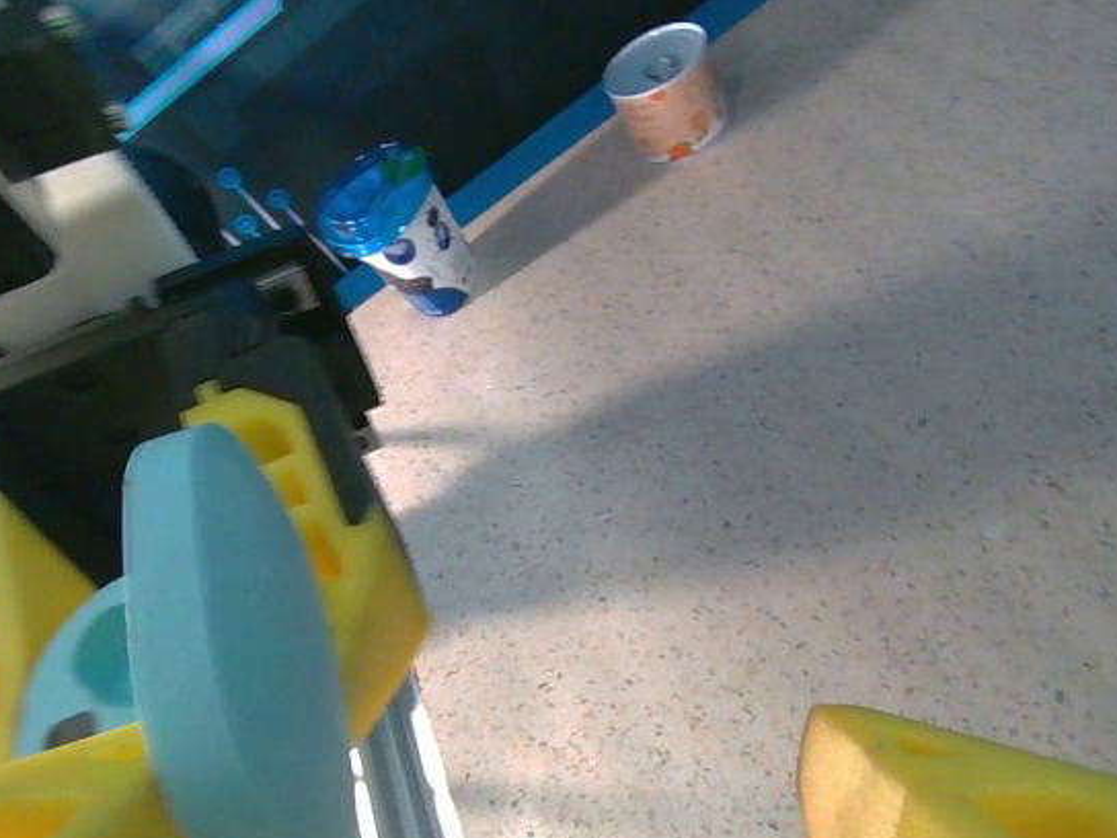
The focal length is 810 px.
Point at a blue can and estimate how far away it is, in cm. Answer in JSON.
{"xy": [387, 216], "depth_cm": 54.9}
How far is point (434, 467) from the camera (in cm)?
54.2
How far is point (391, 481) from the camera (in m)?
0.555
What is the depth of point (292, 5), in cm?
59.9
